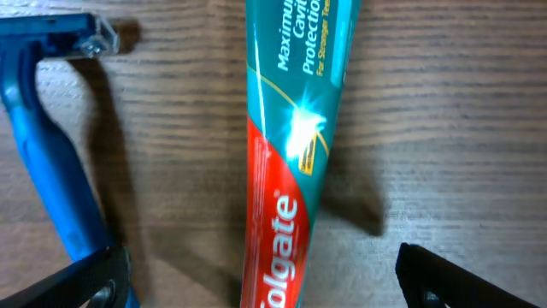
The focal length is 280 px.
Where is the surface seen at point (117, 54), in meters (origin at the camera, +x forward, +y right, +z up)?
(0.081, -0.045, 0.029)

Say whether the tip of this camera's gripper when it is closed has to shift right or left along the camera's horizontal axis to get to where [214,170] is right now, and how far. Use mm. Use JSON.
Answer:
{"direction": "left", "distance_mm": 19}

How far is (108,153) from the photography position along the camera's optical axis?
0.092 meters

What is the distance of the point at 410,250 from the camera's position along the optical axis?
8.9cm

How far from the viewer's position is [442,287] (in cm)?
7.3

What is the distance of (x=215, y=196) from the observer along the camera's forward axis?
0.098 m

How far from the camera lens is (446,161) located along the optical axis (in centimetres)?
9.6

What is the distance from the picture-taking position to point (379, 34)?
81mm

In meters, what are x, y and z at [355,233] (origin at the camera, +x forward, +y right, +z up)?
(0.105, 0.032, -0.031)

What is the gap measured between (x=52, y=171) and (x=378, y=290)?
12.4 centimetres

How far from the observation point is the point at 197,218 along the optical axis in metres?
0.101

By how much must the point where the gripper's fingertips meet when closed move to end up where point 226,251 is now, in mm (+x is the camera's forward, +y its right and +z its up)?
(12, -17, -3)

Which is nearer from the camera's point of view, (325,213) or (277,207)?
(277,207)

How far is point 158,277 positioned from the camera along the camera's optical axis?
11.0cm

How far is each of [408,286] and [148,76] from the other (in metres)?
0.105

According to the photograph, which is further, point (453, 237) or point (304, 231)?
point (453, 237)

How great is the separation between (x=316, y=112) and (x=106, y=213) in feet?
0.271

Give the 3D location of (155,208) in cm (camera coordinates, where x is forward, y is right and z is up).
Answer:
(9.9, -4.1, -2.0)

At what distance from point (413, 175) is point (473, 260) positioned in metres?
0.050

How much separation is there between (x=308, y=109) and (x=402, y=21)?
3.9 cm

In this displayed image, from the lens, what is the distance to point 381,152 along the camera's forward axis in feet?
0.308

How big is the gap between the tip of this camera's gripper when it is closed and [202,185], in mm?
34

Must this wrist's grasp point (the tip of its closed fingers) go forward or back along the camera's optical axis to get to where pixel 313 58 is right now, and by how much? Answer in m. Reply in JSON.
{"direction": "back", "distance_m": 0.024}

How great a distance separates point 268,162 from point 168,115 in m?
0.036
